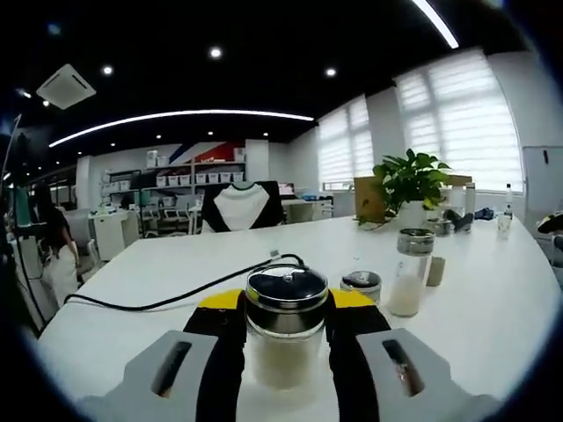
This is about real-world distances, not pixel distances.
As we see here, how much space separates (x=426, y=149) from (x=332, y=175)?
83.45 inches

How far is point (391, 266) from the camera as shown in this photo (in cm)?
37.2

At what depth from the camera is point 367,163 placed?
9.404 feet

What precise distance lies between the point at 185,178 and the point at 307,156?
3205mm

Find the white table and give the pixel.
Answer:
[493,308]

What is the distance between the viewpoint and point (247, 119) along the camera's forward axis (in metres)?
4.314

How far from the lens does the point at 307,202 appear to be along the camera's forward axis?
3008 millimetres

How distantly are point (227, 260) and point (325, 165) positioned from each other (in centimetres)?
377.5

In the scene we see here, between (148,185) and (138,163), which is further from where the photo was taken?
(138,163)

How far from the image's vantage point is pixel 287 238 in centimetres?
71.9

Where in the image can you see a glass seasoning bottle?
(283, 352)

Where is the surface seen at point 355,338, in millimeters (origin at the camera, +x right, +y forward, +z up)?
(26, 54, -48)

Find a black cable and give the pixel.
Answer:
[175,299]

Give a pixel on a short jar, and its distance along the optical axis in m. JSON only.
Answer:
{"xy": [361, 283], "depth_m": 0.161}

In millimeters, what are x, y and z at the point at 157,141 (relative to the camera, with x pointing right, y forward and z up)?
(-3540, 3864, 1824)

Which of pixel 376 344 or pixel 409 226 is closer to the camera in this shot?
pixel 376 344

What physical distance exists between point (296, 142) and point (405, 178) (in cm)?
480.1

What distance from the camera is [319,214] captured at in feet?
9.252

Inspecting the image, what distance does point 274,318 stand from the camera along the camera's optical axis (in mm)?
80

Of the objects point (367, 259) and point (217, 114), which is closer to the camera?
point (367, 259)

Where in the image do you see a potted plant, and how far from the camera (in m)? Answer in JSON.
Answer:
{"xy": [409, 180], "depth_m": 0.665}

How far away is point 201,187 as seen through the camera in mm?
4312
